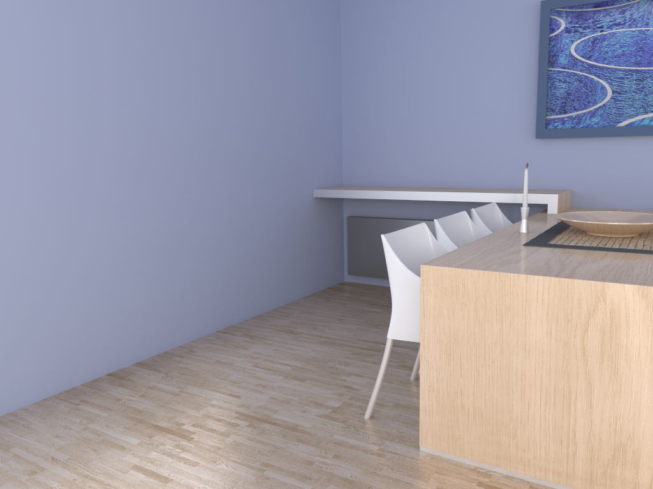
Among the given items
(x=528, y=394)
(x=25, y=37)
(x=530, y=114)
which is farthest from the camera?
(x=530, y=114)

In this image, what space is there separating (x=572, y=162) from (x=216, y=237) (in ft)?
8.04

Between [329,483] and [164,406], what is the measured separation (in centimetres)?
98

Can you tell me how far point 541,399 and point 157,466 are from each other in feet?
4.52

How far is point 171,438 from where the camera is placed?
2.27 m

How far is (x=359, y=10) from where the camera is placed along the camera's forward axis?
4540 millimetres

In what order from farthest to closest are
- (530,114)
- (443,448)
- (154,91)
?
1. (530,114)
2. (154,91)
3. (443,448)

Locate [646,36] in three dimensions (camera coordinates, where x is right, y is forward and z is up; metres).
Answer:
(1.96, 3.47, 1.28)

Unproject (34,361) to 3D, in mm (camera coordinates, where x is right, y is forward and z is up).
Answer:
(-1350, 2617, -541)

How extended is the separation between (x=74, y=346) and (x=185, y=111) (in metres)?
1.44

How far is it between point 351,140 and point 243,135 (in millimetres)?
1277

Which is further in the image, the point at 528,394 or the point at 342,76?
the point at 342,76

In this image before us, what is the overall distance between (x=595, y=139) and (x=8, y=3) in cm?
344

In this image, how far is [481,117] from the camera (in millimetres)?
4150

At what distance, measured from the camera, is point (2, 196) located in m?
2.44

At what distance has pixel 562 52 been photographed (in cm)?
373

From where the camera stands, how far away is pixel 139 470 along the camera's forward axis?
6.71 ft

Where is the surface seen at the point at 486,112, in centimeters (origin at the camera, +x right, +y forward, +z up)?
(117, 413, 97)

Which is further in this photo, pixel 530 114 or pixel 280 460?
pixel 530 114

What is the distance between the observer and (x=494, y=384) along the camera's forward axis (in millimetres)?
1946

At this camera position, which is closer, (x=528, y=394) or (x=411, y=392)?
(x=528, y=394)

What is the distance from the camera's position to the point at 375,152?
4652 mm

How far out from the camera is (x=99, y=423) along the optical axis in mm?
2415
